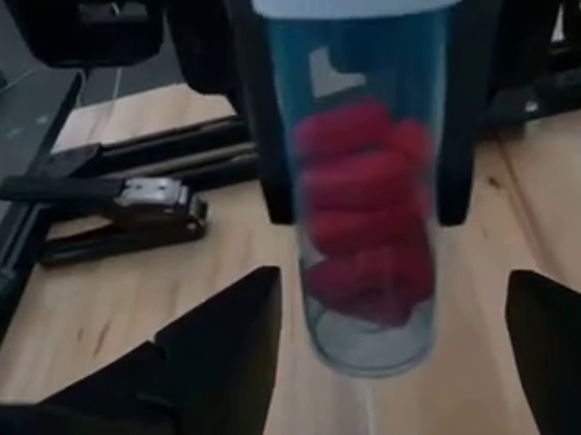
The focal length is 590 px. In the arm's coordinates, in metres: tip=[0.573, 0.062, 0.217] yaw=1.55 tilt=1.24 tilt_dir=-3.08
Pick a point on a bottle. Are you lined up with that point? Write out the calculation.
Bottle: at (358, 160)
Where the gripper would land, going straight down: (407, 301)
Gap right in the image ≈ 0.000 m
Gap up in the image ≈ -0.008 m, ignoring height (the point only appears above the landing spot because of the viewpoint)
Image right, in the arm's axes = (cos(yaw), sin(yaw)) = (cos(1.55), sin(1.55)) = (0.021, 1.000)
Image up, in the arm's axes = (-sin(yaw), cos(yaw)) = (-1.000, 0.021)
Move = gap right × image right + gap up × image up = 0.000 × (0.021, 1.000) + (-0.008) × (-1.000, 0.021) = (0.008, 0.000) m
Target = tip + move = (0.573, 0.062) + (0.008, 0.000) = (0.581, 0.062) m
Length of the move = √(0.008² + 0.000²) = 0.008 m
Lined up (within 0.02 m)? 0.008 < 0.02, so yes
